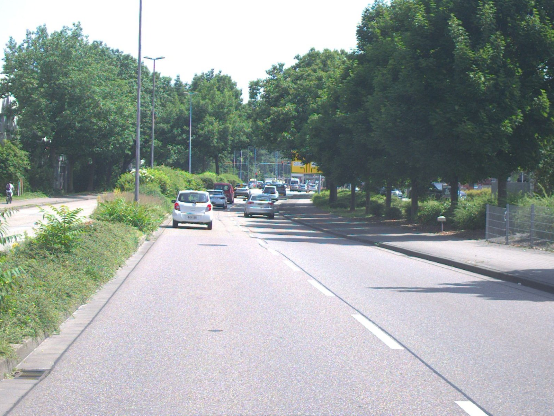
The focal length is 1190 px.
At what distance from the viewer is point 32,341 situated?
10852 millimetres

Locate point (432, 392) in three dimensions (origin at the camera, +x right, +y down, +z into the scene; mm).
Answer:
(1194, 1407, 9155)

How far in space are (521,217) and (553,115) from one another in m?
3.35

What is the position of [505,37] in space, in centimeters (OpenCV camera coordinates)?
(715, -529, 3727)

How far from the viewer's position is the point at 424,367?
10525 mm

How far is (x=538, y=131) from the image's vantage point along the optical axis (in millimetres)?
37835

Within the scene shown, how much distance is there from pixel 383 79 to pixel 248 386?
129 ft

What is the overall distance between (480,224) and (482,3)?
850 cm

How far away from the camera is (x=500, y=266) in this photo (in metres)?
23.6

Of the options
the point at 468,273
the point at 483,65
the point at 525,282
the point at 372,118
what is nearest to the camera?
the point at 525,282

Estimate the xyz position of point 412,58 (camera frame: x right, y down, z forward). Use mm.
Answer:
(4424, -4859, 38907)

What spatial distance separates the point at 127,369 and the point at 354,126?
154 feet

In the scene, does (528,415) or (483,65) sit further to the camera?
(483,65)

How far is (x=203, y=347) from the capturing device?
1170 centimetres

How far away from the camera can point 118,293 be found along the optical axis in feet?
56.9

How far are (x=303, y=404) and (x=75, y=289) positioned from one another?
681cm

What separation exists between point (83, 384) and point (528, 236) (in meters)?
24.0

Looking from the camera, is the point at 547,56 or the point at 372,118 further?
the point at 372,118

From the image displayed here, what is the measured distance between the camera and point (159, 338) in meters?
12.3

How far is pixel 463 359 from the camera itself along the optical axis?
36.2 ft

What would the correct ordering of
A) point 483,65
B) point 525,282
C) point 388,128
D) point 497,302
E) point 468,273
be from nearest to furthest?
point 497,302
point 525,282
point 468,273
point 483,65
point 388,128

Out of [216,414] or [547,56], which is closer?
[216,414]

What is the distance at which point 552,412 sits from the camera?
27.6 feet
